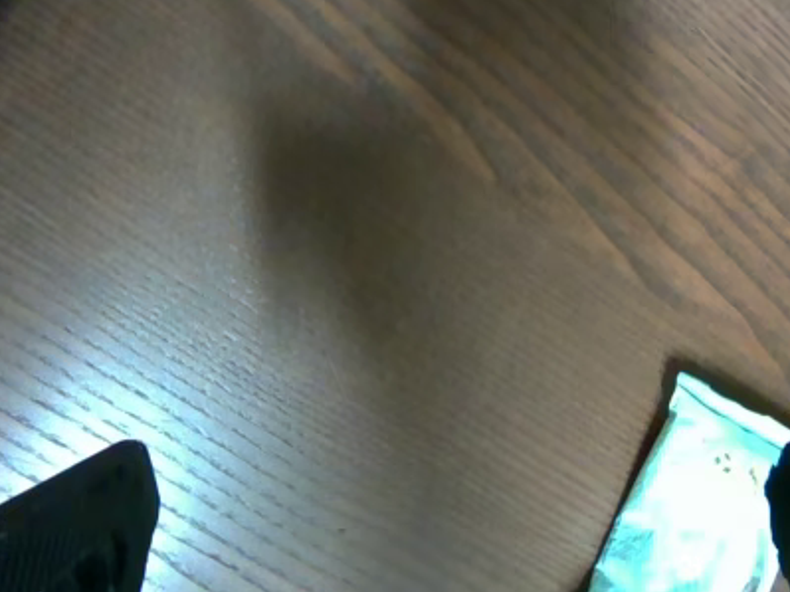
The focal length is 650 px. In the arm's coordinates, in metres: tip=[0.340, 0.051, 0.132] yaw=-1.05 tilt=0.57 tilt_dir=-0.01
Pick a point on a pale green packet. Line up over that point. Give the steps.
Pale green packet: at (691, 551)
Going straight down, the gripper lands at: (332, 355)
Error right in the image ≈ 0.130 m
Error up in the image ≈ -0.073 m
Image right, in the arm's axes = (cos(yaw), sin(yaw)) = (cos(-1.05), sin(-1.05)) = (0.498, -0.867)
Image up, in the arm's axes = (-sin(yaw), cos(yaw)) = (0.867, 0.498)
Move = error right × image right + error up × image up = 0.130 × (0.498, -0.867) + (-0.073) × (0.867, 0.498) = (0.001, -0.149) m
New position = tip + move = (0.340, 0.051) + (0.001, -0.149) = (0.341, -0.098) m
Distance to move = √(0.001² + (-0.149)²) = 0.149 m
Lined up before the move (within 0.02 m)? 0.149 ≥ 0.02, so no
